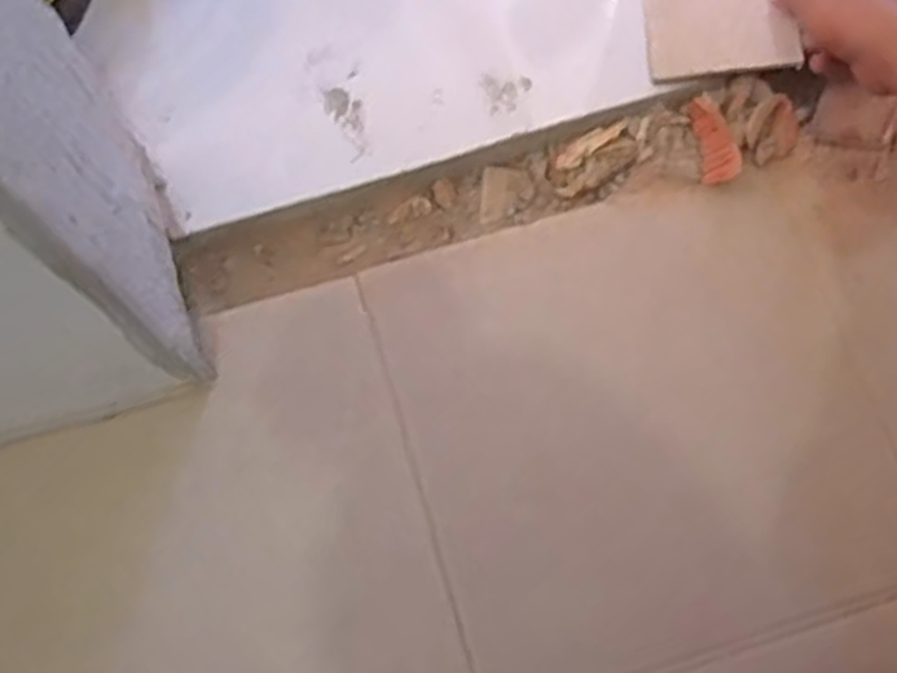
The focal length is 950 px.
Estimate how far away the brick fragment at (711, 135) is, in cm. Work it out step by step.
Edges: (706, 94), (724, 184)
Actual size ~ 6.3 cm
Apparent size = sqrt((724 - 706)**2 + (184 - 94)**2) = 92 px
Depth = focal length * actual size / apparent size = 950 * 6.3 / 92 = 65.1 cm
